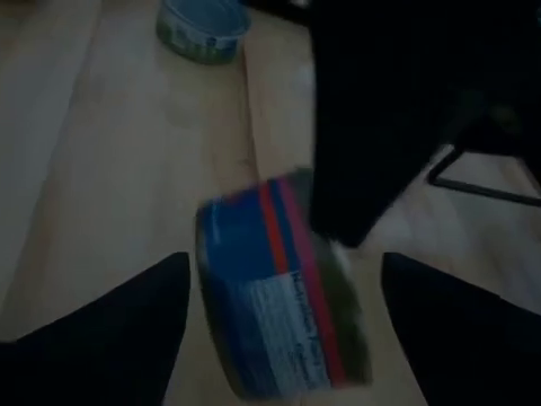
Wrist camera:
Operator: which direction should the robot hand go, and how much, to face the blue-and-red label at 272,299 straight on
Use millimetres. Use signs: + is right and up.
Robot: [-5, -7]
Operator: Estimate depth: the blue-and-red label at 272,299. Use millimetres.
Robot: 105
